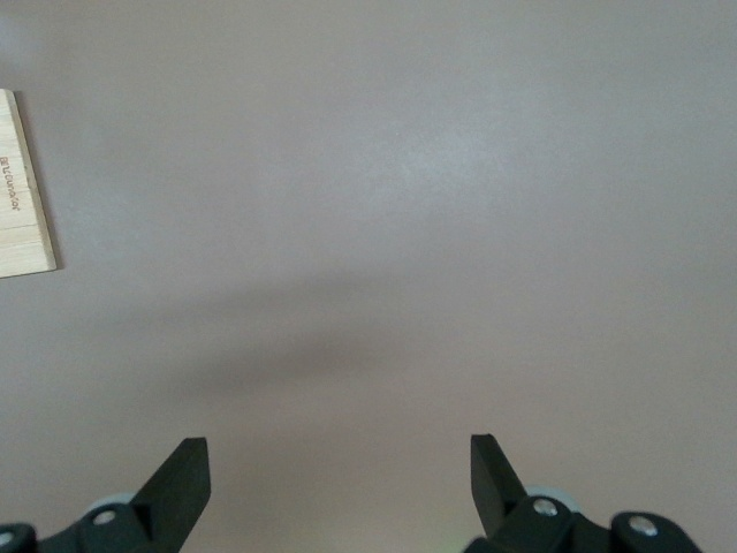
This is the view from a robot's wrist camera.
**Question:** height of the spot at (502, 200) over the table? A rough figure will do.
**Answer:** Approximately 0 in

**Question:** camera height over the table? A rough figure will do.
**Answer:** Approximately 24 in

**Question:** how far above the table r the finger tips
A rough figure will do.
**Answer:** Approximately 18 in

